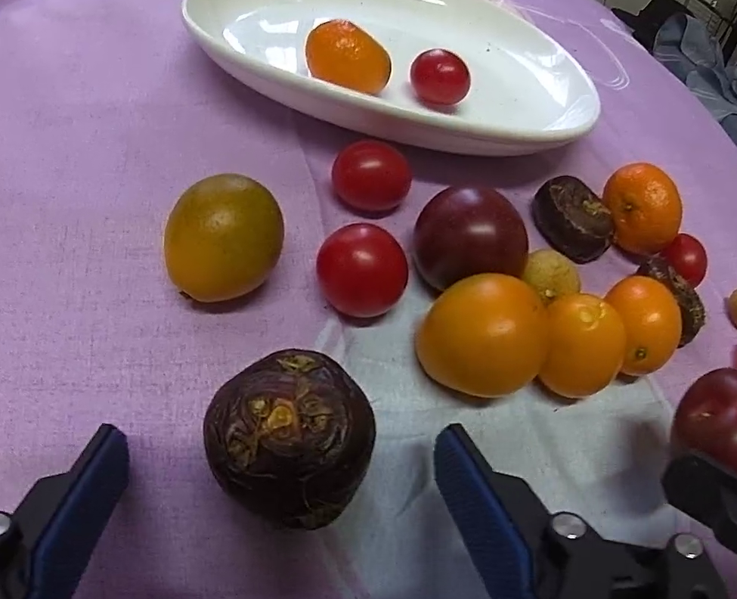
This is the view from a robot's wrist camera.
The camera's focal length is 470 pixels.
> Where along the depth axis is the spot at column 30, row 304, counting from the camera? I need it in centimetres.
Estimated at 12.7 centimeters.
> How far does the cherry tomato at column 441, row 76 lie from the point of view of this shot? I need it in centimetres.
Approximately 21.5 centimeters.
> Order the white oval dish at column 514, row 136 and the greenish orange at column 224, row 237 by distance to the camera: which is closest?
The greenish orange, it seems.
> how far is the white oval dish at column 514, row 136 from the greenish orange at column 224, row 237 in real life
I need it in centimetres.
Straight line: 12.6 centimeters.
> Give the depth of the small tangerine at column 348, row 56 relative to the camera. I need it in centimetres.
Depth: 19.5 centimeters.
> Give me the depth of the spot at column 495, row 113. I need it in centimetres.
Depth: 24.7 centimeters.
